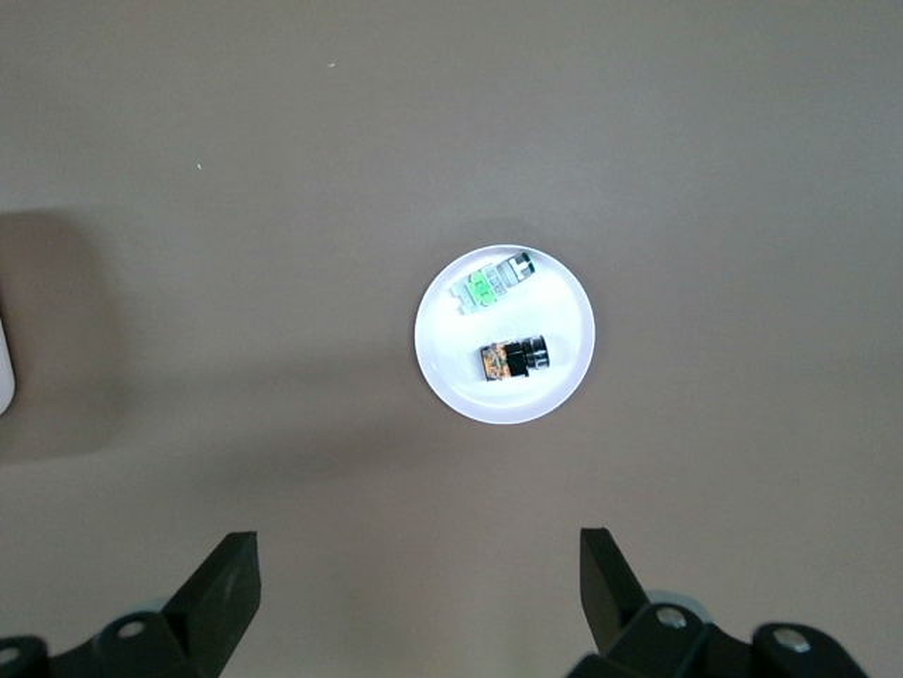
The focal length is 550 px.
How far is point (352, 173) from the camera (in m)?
0.55
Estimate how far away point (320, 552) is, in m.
0.60
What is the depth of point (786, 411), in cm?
59.0
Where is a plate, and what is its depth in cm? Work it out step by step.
Pixel: (550, 307)
Opposite edges: (415, 334), (594, 334)
Apparent size = 594 − 415 = 179 px
Real size ≈ 18.5 cm
Distance from the camera = focal length × real size ÷ apparent size = 550 × 18.5 ÷ 179 = 56.8 cm
